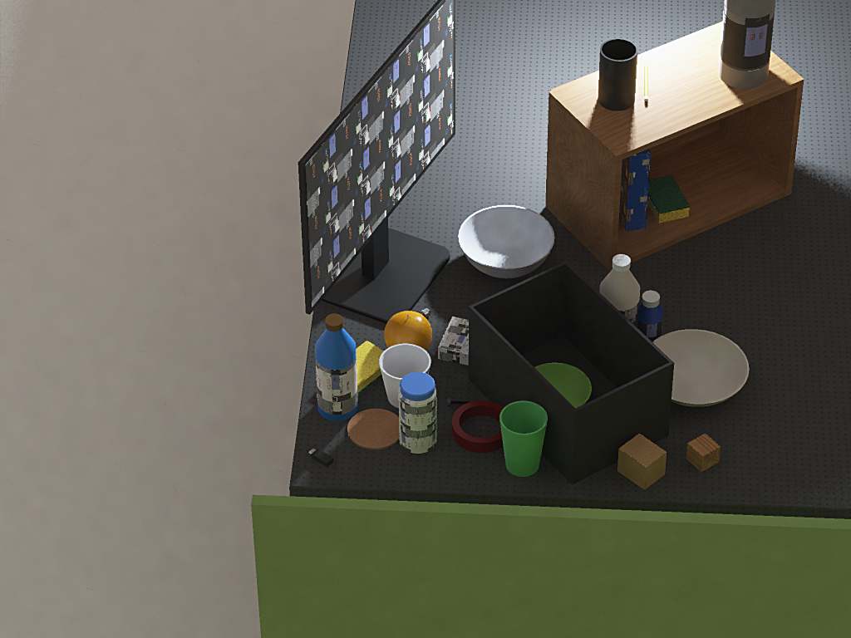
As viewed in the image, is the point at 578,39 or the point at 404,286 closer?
the point at 404,286

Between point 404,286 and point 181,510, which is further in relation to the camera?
point 181,510

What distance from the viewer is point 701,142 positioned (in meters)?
5.095

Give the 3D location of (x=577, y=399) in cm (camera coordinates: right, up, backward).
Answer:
(25.6, -13.7, -460.5)

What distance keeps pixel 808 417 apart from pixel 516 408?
1.671 ft

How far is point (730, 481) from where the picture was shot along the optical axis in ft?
14.691

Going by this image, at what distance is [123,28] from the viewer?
6.512 m

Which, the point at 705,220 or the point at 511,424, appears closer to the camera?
the point at 511,424

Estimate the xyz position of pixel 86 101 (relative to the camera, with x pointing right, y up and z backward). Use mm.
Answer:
(-784, 503, -6309)

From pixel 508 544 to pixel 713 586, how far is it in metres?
0.317

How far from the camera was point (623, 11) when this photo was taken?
5.414 meters

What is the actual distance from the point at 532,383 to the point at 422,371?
9.48 inches

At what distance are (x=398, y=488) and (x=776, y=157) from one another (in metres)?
1.026

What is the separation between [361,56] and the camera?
5315mm

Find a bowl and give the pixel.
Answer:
[506, 240]

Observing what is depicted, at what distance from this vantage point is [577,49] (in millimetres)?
5325

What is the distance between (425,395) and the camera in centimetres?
443.5

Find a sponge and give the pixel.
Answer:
(666,199)

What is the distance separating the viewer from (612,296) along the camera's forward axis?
4.582 m
